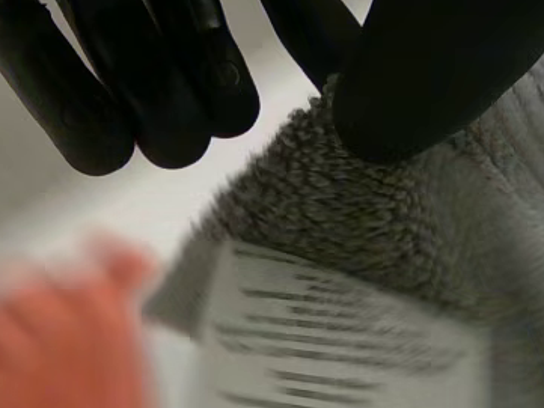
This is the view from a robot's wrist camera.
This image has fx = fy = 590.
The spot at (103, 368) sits 297 millimetres from the camera.
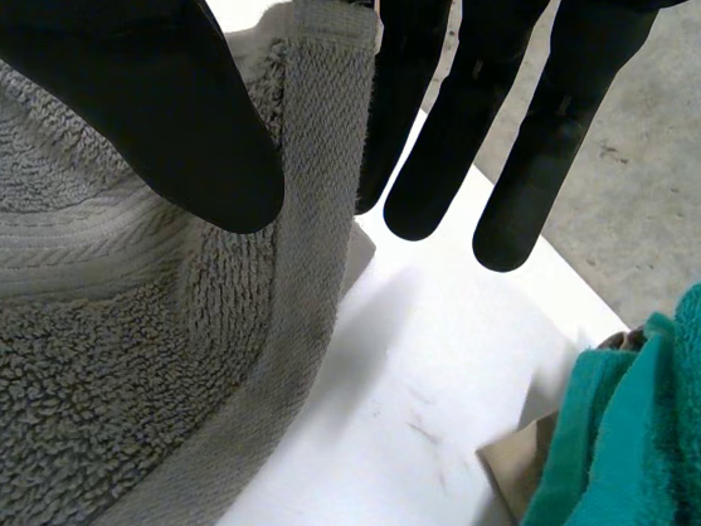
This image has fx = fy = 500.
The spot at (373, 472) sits 190 millimetres from the camera.
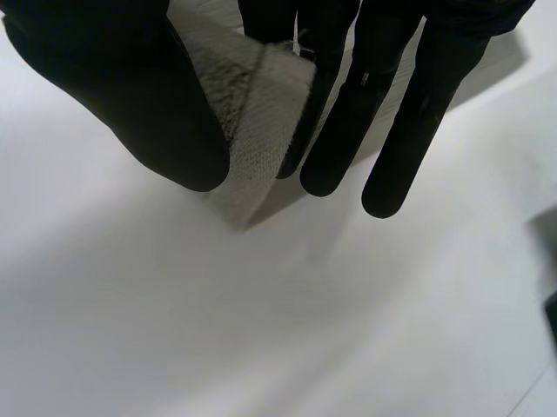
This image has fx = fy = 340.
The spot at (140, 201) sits 185 millimetres from the camera.
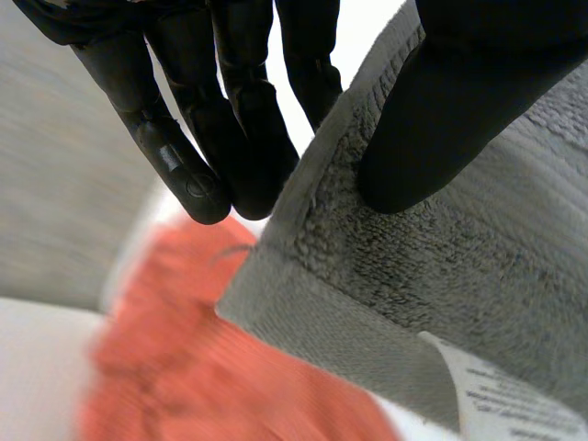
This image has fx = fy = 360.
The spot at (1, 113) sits 478 millimetres from the camera.
